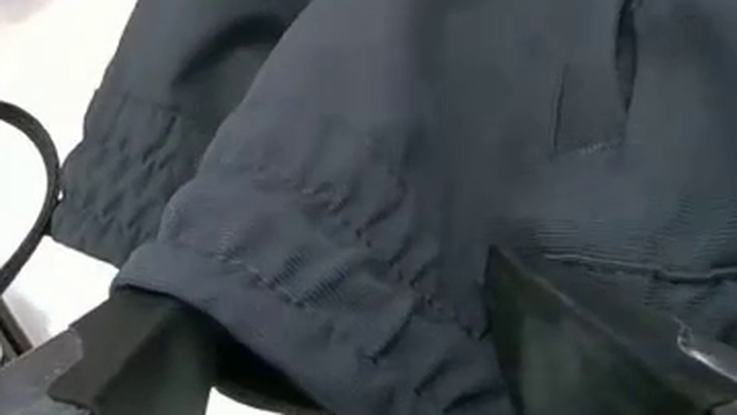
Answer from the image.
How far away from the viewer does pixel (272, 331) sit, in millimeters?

About 88 mm.

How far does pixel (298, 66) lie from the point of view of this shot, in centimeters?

The depth is 11.1 cm.

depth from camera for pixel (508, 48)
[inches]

Depth: 5.3 in.

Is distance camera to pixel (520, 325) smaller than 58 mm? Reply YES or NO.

NO

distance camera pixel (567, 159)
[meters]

Its depth is about 0.131 m.

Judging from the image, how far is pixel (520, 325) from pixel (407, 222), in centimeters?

roughly 2.4 cm

